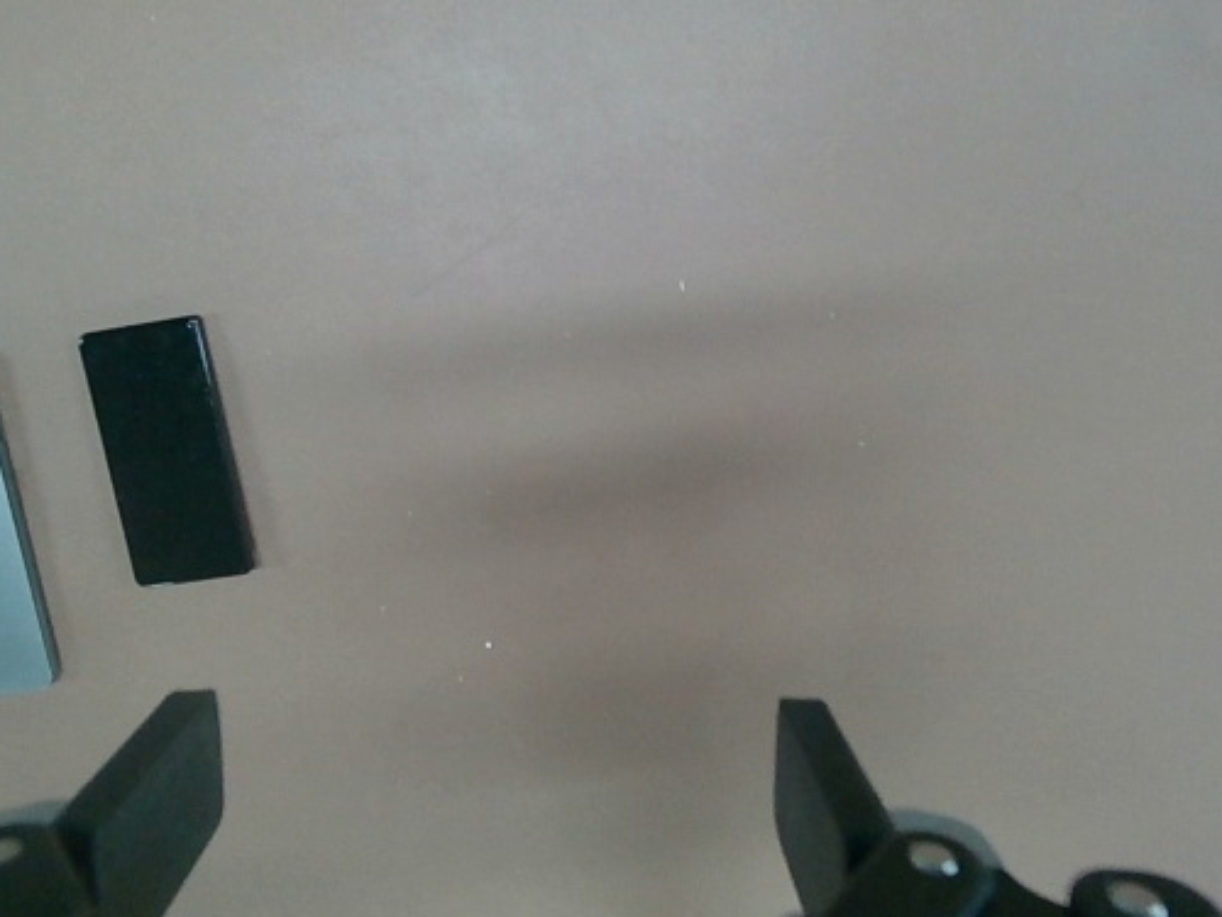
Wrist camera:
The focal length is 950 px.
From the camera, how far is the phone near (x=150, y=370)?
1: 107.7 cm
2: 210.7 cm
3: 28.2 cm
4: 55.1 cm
4
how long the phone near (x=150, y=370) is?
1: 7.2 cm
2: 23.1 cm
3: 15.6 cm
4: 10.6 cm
3
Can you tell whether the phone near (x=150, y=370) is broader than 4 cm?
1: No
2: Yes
2
